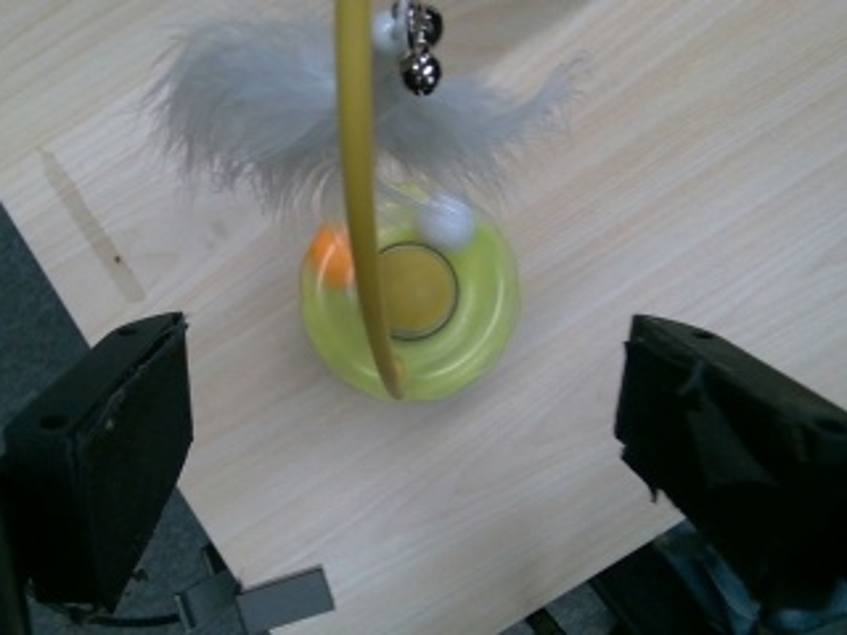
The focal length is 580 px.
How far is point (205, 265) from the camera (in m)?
0.28
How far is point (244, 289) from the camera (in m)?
0.28
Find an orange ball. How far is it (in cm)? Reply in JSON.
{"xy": [329, 252], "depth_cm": 22.0}
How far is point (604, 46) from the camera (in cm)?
27.3
